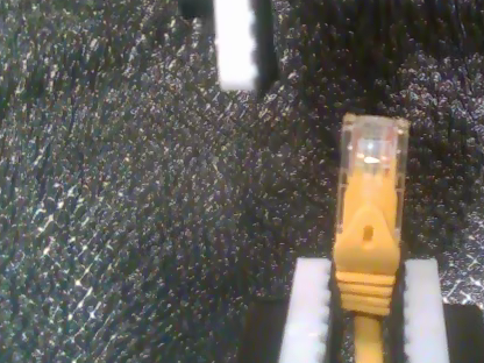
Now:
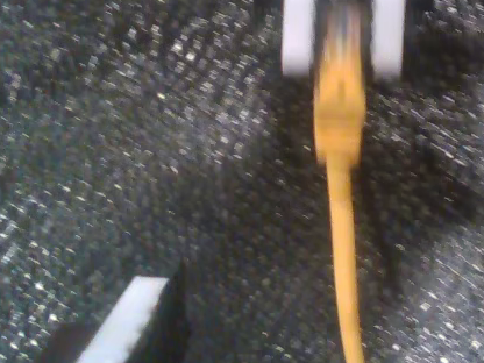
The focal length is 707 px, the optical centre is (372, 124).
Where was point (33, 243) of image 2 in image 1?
[70, 238]
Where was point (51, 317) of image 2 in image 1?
[88, 312]
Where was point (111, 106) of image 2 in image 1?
[150, 99]
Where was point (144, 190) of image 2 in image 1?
[183, 186]
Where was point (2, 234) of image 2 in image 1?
[39, 227]
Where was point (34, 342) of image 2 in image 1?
[70, 338]
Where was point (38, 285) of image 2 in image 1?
[75, 280]
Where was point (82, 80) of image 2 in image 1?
[121, 72]
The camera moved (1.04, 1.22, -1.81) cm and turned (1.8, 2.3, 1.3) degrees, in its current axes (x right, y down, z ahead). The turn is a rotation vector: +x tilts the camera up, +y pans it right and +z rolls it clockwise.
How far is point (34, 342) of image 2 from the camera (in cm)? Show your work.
In image 1: (70, 338)
Lens distortion: small
Corrected for the turn = (70, 338) rotated by (-1.8, -2.3, -1.3) degrees = (38, 374)
Parallax in y = 374 − 342 = 32 px
Pixels from centre = 374 − 124 = 250 px
Depth = (focal length × move down − pixels from centre × move ahead) ÷ parallax = (707 × 1.22 − 250 × (-1.81)) ÷ 32 = (862.54 − (-452.5)) ÷ 32 = 1315.04 ÷ 32 = 41.1 cm
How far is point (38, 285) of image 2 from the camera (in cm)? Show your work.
In image 1: (75, 280)
Lens distortion: small
Corrected for the turn = (75, 280) rotated by (-1.8, -2.3, -1.3) degrees = (43, 314)
Parallax in y = 314 − 285 = 29 px
Pixels from centre = 314 − 124 = 190 px
Depth = (focal length × move down − pixels from centre × move ahead) ÷ parallax = (707 × 1.22 − 190 × (-1.81)) ÷ 29 = (862.54 − (-343.9)) ÷ 29 = 1206.44 ÷ 29 = 41.6 cm
